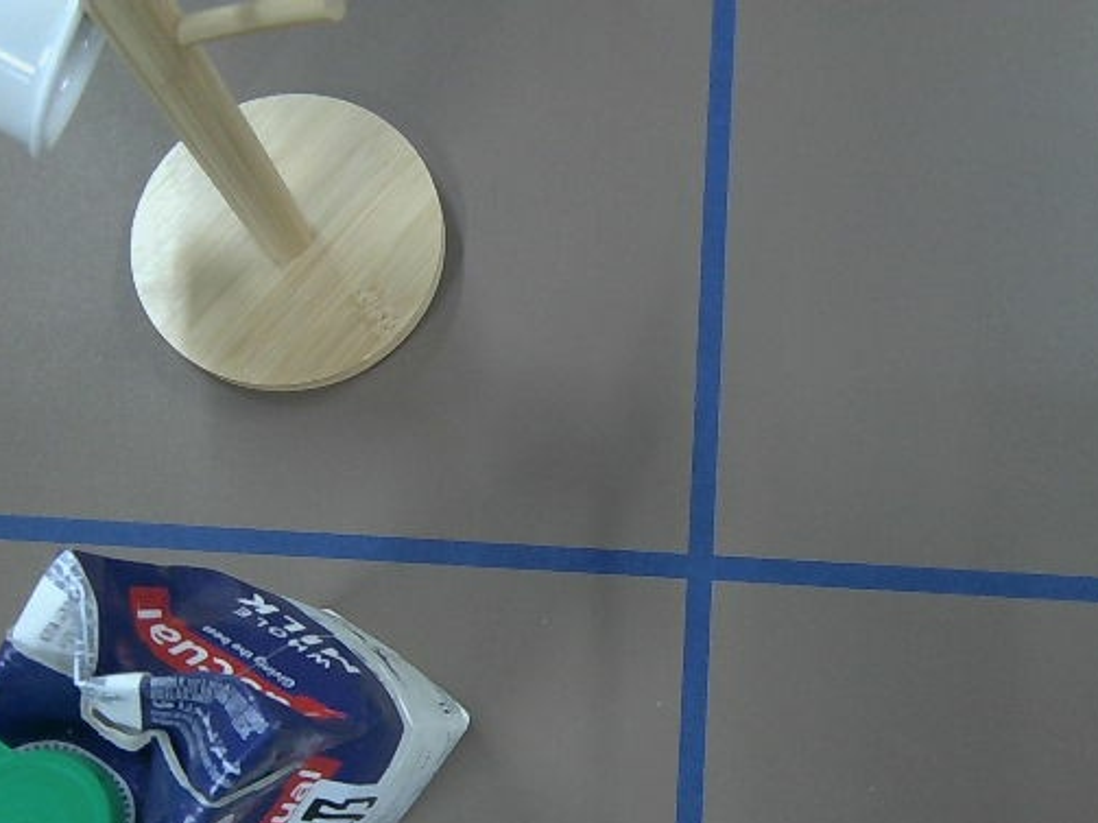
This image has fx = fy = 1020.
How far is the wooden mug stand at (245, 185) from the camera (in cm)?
42.1
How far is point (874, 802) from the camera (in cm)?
38.7
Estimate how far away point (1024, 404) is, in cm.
41.4
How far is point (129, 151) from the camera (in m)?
0.43
